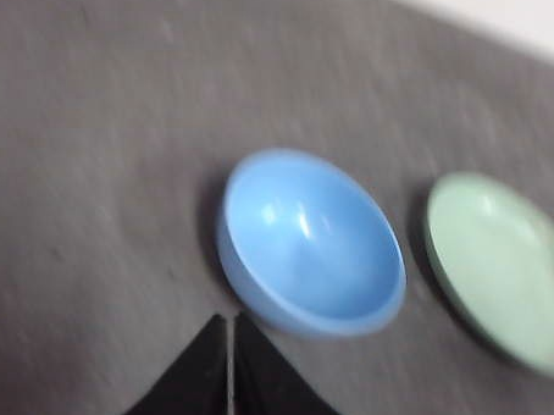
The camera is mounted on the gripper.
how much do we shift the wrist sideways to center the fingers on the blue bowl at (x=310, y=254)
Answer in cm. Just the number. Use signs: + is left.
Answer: -5.7
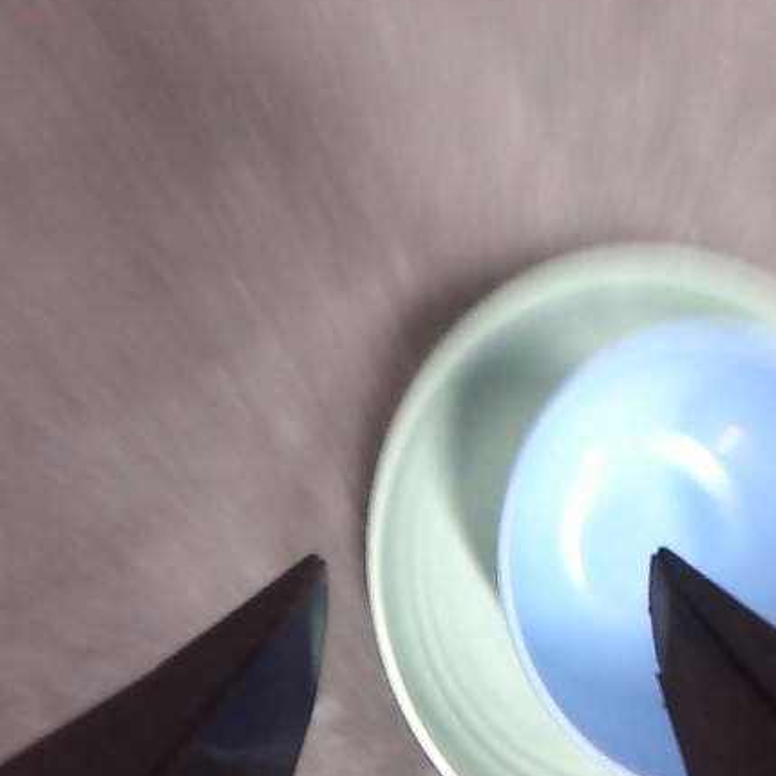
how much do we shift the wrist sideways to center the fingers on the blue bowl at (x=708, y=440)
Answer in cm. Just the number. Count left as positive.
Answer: -8.1
